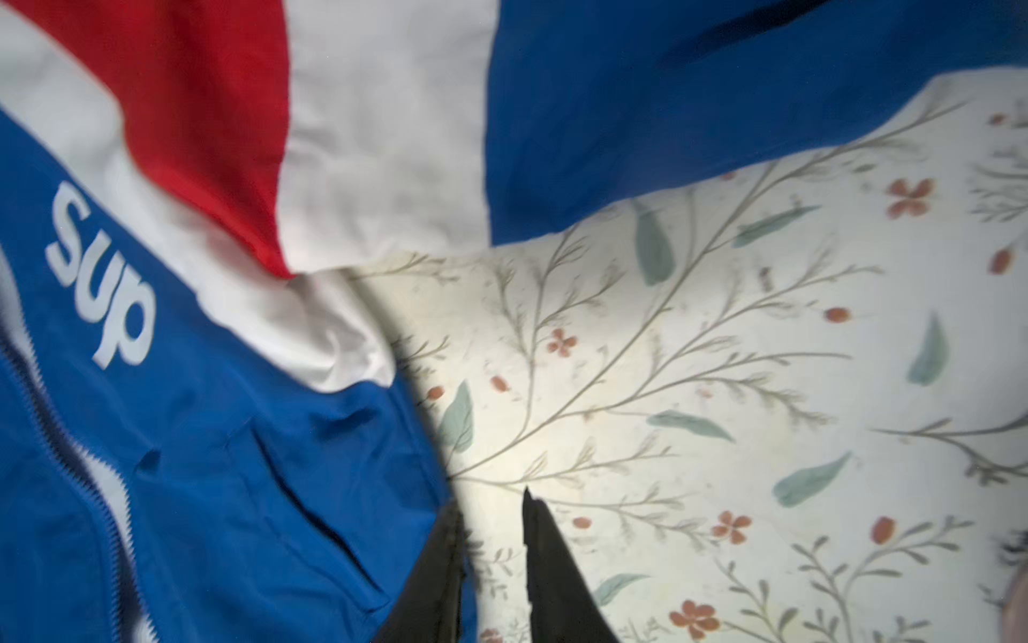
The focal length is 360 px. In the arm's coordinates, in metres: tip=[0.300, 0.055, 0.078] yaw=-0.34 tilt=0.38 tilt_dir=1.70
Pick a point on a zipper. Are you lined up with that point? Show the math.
Zipper: at (91, 474)
Spot straight below the gripper: (530, 419)
Offset right in the picture ≈ -0.251 m
Offset up in the picture ≈ -0.049 m
Picture right, in the arm's axes = (cos(yaw), sin(yaw)) = (cos(-0.34), sin(-0.34)) = (0.943, -0.333)
Picture up, in the arm's axes = (-sin(yaw), cos(yaw)) = (0.333, 0.943)
Move = offset right × picture right + offset up × picture up = -0.251 × (0.943, -0.333) + (-0.049) × (0.333, 0.943) = (-0.253, 0.037) m
Goal = tip + move = (0.300, 0.055) + (-0.253, 0.037) = (0.047, 0.092) m
Length of the move = √((-0.253)² + 0.037²) = 0.256 m
Lined up (within 0.02 m)? 0.256 ≥ 0.02, so no
